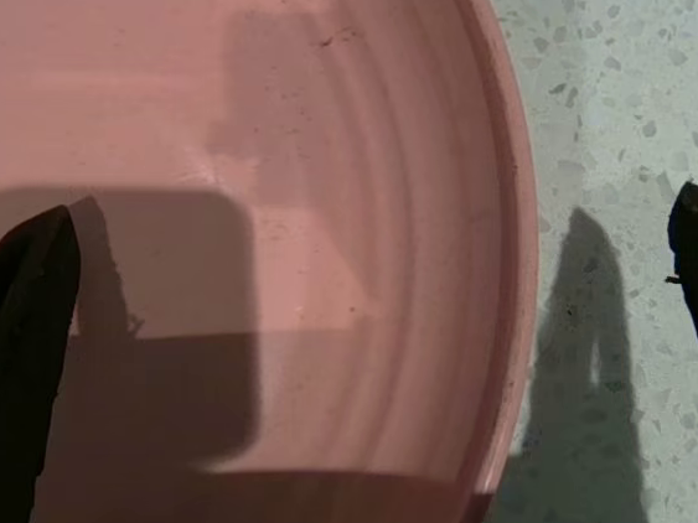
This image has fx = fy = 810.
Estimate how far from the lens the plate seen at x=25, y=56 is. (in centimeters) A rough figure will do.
13

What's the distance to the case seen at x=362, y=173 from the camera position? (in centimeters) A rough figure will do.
No case in this image

